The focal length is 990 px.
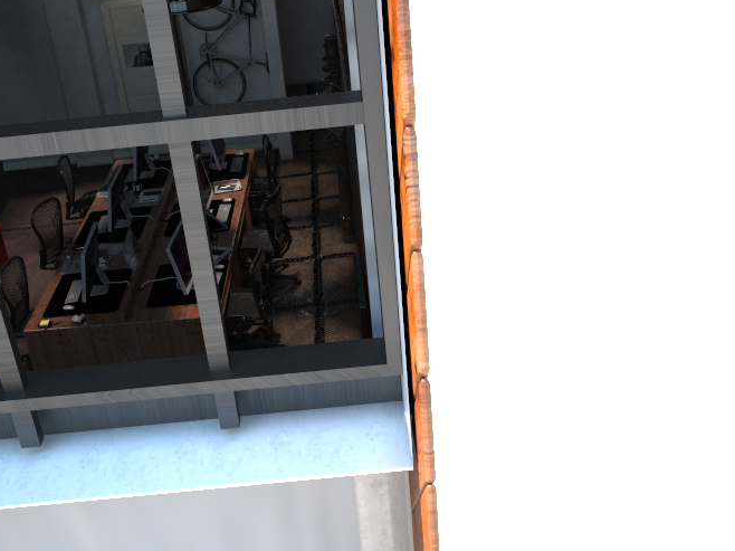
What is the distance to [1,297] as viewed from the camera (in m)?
2.83

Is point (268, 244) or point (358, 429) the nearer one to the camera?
point (358, 429)

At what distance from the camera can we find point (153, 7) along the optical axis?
245 centimetres

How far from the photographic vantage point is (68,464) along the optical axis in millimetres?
3002

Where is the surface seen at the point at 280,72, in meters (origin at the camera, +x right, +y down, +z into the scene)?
(-1.16, -2.72, 13.28)

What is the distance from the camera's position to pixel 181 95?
2.55 m

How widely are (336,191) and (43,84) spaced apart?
4612mm

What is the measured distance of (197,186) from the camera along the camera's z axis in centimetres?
267

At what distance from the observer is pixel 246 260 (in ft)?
36.8

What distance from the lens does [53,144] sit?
2.57 metres

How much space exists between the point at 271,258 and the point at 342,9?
399 centimetres

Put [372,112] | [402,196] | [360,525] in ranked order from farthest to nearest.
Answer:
[360,525] → [372,112] → [402,196]

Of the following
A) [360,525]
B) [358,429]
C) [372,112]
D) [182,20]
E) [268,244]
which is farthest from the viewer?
[182,20]

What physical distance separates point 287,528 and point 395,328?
1.22 m

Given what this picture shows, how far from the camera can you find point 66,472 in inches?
117

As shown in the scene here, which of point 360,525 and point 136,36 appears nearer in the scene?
point 360,525

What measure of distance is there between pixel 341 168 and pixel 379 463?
27.1 ft

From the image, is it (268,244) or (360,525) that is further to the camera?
(268,244)

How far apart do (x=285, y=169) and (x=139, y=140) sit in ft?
36.3

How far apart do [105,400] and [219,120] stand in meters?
0.94

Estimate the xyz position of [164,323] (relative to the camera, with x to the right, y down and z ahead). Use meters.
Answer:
(-1.78, 0.42, 8.66)

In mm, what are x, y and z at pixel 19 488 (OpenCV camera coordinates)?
(-1037, 635, 2915)

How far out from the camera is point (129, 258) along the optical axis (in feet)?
32.1
